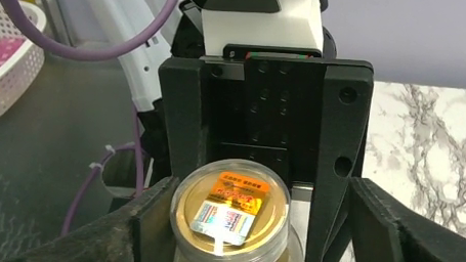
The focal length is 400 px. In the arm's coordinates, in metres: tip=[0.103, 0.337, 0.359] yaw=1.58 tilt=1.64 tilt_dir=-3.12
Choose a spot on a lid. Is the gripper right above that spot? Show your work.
Lid: at (231, 205)
Spot straight below the gripper: (266, 184)
Error right in the image ≈ -0.012 m
Error up in the image ≈ -0.016 m
Image right, in the arm's axes = (cos(yaw), sin(yaw)) = (cos(1.58), sin(1.58)) = (-0.009, 1.000)
Image up, in the arm's axes = (-sin(yaw), cos(yaw)) = (-1.000, -0.009)
Move = error right × image right + error up × image up = -0.012 × (-0.009, 1.000) + (-0.016) × (-1.000, -0.009) = (0.016, -0.012) m
Target = tip + move = (0.103, 0.337) + (0.016, -0.012) = (0.119, 0.325) m
Length of the move = √(0.016² + (-0.012)²) = 0.02000 m
Lined up (within 0.02 m)? 0.02000 ≥ 0.02, so no
